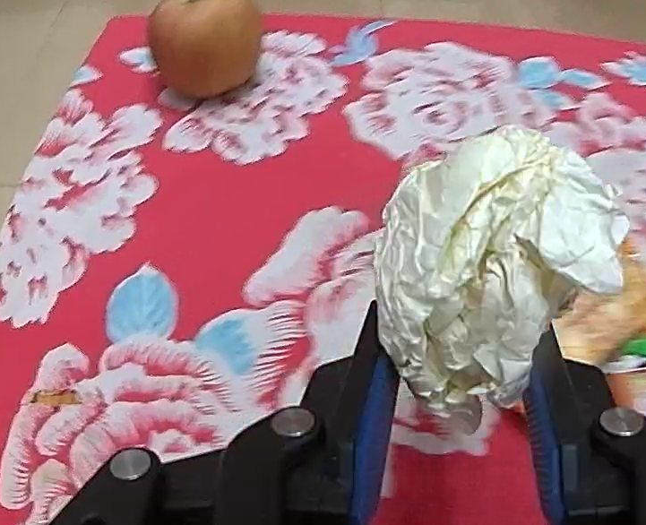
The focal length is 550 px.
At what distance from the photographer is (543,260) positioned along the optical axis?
0.09 metres

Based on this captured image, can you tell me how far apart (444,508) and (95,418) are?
133mm

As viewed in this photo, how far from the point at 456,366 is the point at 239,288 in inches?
5.86

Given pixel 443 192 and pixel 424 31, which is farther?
pixel 424 31

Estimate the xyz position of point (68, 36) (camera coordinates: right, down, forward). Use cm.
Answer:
(-74.7, -57.6, 133.5)

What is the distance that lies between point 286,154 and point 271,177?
0.73 inches

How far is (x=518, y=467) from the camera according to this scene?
189 millimetres

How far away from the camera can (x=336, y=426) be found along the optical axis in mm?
85

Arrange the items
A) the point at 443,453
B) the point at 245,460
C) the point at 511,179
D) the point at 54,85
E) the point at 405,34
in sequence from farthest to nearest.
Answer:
the point at 54,85 > the point at 405,34 > the point at 443,453 > the point at 511,179 > the point at 245,460

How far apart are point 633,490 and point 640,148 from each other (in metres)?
0.31

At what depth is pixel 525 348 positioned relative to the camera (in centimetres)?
9.6

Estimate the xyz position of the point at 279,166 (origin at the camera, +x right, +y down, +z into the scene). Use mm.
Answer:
(-23, -49, 284)

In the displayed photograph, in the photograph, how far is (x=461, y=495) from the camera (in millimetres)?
184

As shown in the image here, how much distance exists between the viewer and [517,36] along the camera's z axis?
14.85 inches

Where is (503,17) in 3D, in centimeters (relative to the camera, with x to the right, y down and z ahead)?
(52.9, -74.2, 148.5)

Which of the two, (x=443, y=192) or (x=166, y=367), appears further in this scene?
(x=166, y=367)

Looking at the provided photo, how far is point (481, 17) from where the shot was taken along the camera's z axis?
1.48 m

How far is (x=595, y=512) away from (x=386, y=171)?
0.773ft

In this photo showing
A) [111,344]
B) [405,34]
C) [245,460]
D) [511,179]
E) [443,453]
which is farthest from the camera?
[405,34]

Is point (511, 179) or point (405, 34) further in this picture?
point (405, 34)

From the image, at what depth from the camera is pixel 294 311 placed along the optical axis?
231mm

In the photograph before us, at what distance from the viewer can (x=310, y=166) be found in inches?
11.21

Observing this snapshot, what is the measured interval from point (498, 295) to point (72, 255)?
0.21 meters
